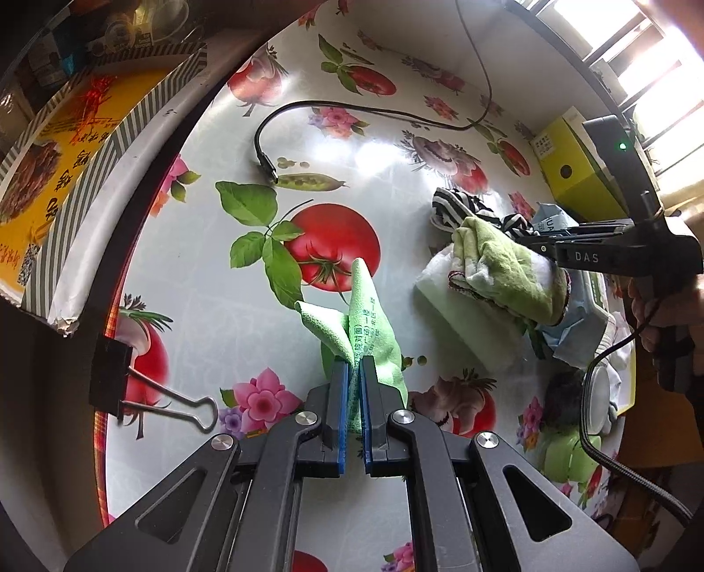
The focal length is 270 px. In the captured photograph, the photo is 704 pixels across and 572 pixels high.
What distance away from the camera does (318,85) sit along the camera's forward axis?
0.749ft

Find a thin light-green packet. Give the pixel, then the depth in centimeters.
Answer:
(368, 315), 13.2 centimeters

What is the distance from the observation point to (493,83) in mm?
322

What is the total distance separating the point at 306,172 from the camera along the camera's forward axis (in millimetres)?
197

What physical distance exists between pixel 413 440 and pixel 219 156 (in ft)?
0.710

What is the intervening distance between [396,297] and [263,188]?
127 mm

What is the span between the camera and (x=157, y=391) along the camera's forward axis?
127mm

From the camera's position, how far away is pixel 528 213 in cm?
28.6

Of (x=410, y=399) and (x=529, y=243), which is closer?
(x=410, y=399)

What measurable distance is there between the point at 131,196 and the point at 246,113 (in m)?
0.123

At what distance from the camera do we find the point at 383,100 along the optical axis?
10.13 inches

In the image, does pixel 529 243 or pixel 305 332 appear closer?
pixel 305 332

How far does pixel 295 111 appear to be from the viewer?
0.689ft

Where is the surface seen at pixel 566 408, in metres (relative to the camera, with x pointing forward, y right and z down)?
(0.191, 0.221, 0.115)

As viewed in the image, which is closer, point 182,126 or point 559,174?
point 182,126

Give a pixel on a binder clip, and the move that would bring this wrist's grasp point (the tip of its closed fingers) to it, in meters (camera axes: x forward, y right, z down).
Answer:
(133, 392), offset (-0.010, -0.136, 0.026)

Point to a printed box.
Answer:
(66, 154)

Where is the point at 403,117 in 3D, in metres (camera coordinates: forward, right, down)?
(0.258, 0.061, -0.205)

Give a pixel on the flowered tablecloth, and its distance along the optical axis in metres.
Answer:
[387,146], 0.233 metres

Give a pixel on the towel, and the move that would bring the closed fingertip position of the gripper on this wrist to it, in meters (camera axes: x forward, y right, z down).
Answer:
(506, 268), offset (0.022, 0.100, -0.052)

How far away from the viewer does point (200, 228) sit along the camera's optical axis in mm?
160

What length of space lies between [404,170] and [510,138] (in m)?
0.298
